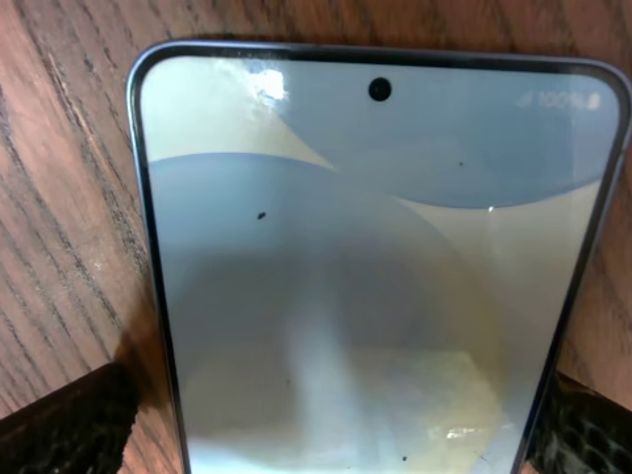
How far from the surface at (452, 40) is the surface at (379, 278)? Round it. Approx. 4 centimeters
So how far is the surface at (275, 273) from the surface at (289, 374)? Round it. Approx. 2 centimeters
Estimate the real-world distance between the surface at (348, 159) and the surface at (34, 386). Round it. Approx. 9 centimeters
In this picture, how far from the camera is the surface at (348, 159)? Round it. Approx. 7 centimeters
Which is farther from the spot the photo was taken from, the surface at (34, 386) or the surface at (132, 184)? The surface at (34, 386)
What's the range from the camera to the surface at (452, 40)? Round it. Approx. 7 centimeters
